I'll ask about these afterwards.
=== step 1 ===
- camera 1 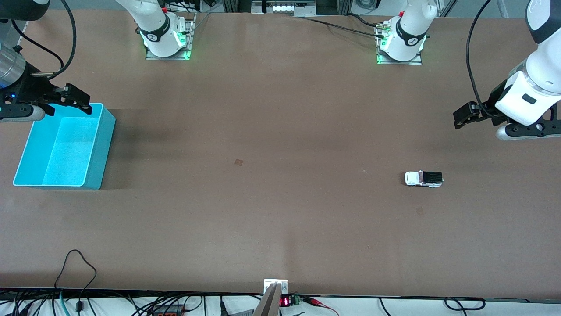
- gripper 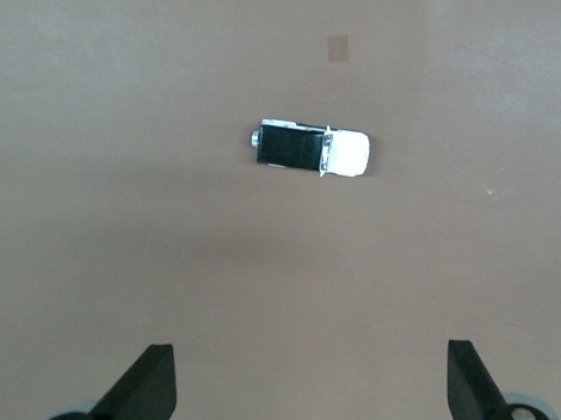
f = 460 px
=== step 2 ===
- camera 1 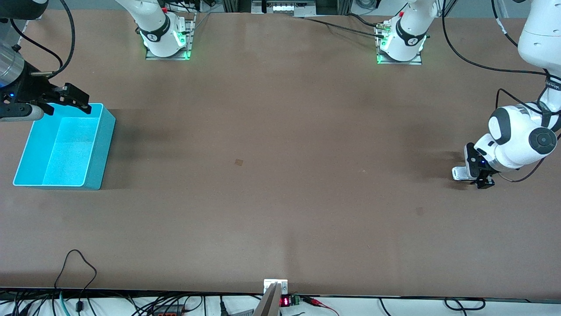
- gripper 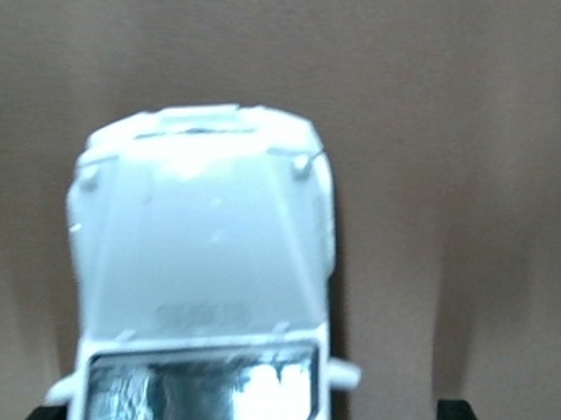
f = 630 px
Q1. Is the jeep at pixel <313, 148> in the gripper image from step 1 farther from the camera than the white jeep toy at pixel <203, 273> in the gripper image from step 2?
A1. Yes

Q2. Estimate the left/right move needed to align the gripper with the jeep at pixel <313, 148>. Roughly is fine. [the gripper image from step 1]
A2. 1 in left

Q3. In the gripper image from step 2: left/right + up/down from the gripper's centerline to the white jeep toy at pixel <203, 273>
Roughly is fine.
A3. 0 in left, 2 in up

